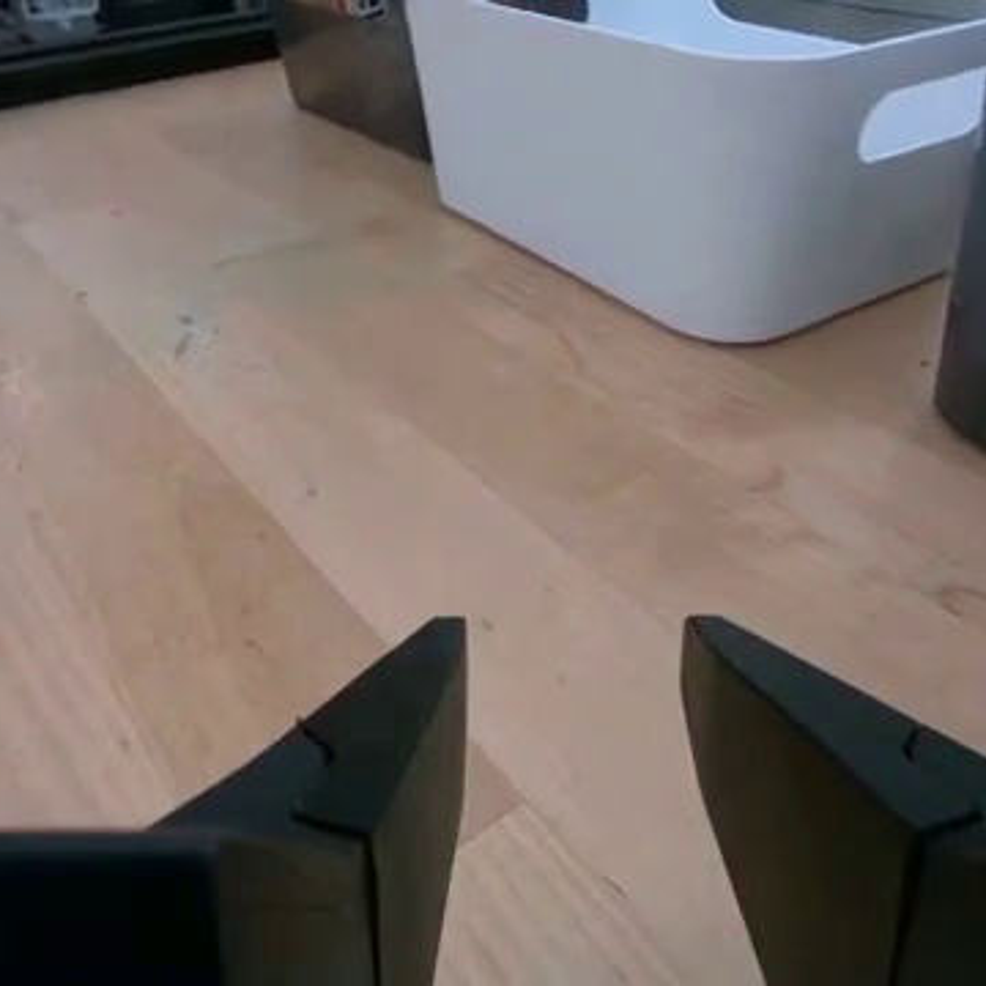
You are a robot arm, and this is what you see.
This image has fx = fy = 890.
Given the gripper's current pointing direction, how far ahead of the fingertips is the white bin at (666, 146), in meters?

About 0.17 m

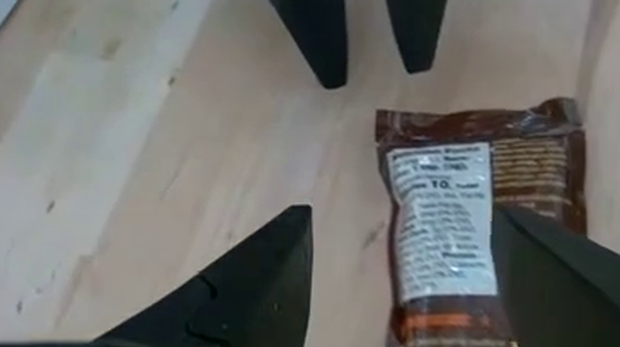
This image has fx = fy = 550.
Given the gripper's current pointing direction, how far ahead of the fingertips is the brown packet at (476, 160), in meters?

About 0.09 m

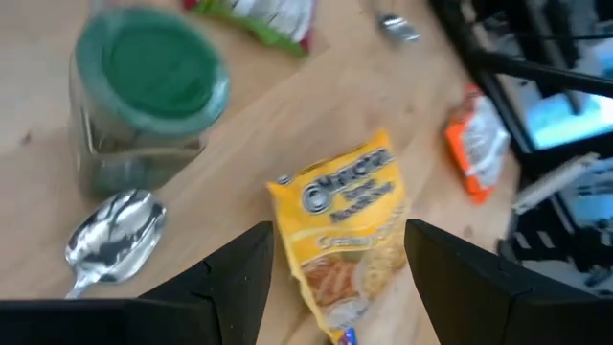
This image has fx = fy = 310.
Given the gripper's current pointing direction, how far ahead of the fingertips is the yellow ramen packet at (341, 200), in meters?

About 0.11 m

